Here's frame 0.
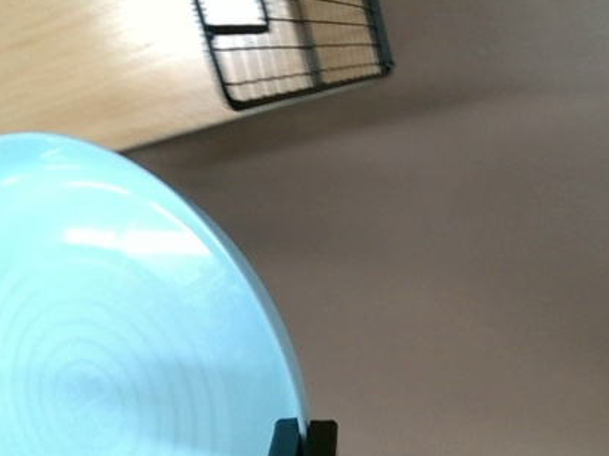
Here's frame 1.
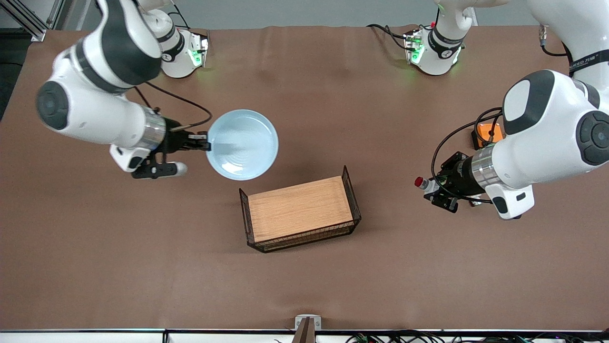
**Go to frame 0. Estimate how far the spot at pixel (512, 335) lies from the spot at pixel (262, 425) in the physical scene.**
Roughly 35.0 cm.

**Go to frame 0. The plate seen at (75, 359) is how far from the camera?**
20.1 cm, roughly.

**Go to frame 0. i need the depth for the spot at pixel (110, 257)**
Maybe 18.6 cm.

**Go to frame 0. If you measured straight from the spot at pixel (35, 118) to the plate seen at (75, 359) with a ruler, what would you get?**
My estimate is 23.6 cm.

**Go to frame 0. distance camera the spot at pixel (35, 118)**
Depth: 38.3 cm.

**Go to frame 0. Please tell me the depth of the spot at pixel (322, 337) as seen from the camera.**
54.4 cm.

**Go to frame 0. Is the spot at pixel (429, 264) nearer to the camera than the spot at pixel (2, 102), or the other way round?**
The spot at pixel (2, 102).

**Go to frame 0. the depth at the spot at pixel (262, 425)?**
The camera is 17.1 cm from the spot at pixel (262, 425).

